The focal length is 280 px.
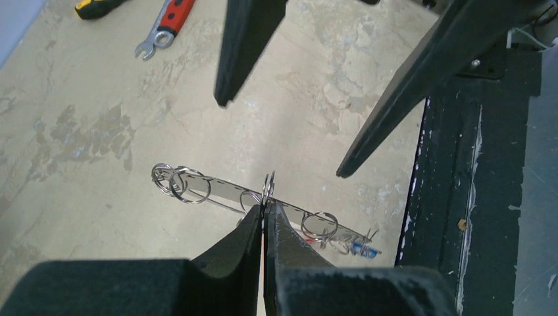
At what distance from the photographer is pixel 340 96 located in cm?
38.4

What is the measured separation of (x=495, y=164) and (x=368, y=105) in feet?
0.527

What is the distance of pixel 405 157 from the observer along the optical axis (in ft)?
1.132

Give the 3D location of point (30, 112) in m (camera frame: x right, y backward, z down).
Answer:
(-0.412, -0.455, -0.079)

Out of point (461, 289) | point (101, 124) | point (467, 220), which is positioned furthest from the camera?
point (101, 124)

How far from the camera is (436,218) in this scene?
1.033 ft

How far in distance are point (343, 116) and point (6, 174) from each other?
0.506 m

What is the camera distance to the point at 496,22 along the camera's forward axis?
0.076m

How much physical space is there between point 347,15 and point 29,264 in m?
0.563

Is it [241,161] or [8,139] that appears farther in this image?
[8,139]

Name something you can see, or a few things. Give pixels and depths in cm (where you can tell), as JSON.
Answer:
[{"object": "keys", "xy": [355, 247], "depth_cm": 32.0}, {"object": "table", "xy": [99, 99], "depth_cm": 44.3}, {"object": "keyring", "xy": [189, 185]}]

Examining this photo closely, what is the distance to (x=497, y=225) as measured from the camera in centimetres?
30.0

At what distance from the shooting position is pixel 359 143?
10.3 centimetres

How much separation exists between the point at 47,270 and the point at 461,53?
4.07 inches

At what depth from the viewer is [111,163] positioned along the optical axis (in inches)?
15.79

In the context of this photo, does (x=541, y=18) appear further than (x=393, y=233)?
Yes

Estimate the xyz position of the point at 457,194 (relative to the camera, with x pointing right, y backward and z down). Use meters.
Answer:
(0.198, -0.318, 0.039)

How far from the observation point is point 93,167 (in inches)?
15.91
